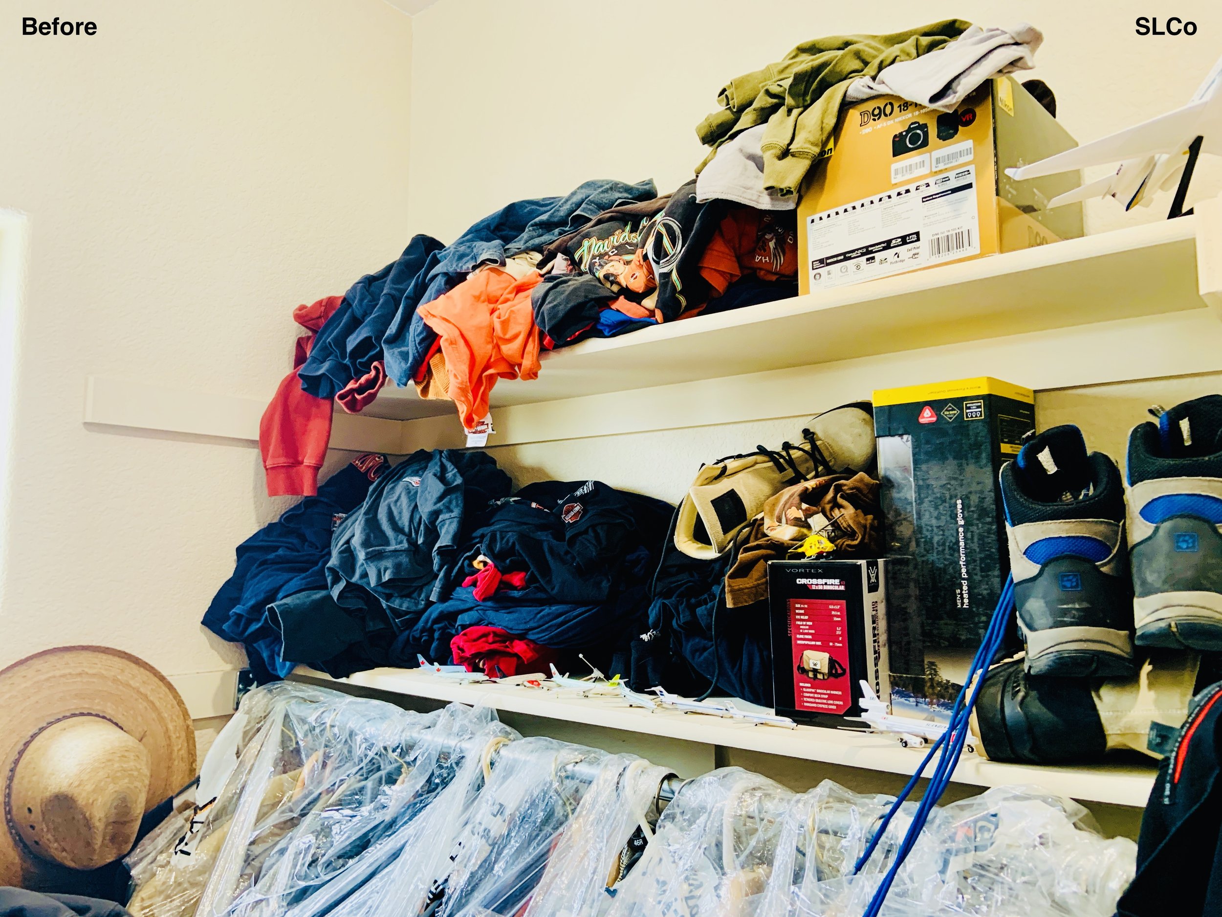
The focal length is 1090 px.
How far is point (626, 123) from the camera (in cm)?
174.6
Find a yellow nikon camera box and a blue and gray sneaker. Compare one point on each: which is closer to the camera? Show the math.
Yellow nikon camera box: pixel (930, 186), depth: about 109.7 cm
Blue and gray sneaker: pixel (1069, 555), depth: about 92.4 cm
Comparison: 92.4 < 109.7
Closer: blue and gray sneaker
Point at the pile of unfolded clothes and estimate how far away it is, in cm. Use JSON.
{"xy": [614, 246], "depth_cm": 136.1}
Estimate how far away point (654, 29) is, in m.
1.722
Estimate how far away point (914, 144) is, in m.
1.107
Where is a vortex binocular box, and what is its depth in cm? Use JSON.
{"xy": [829, 635], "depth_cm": 110.4}
